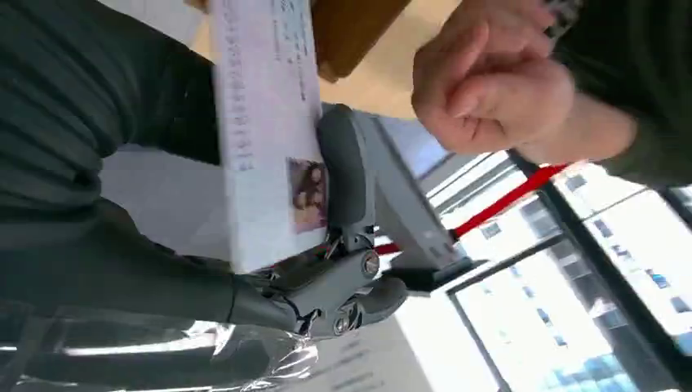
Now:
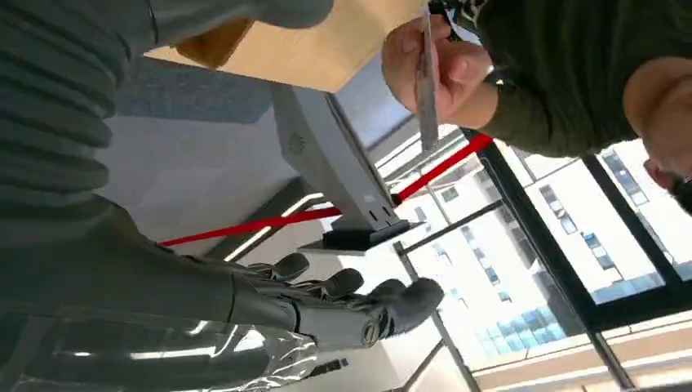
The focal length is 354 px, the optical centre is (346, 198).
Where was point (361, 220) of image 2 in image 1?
[423, 257]
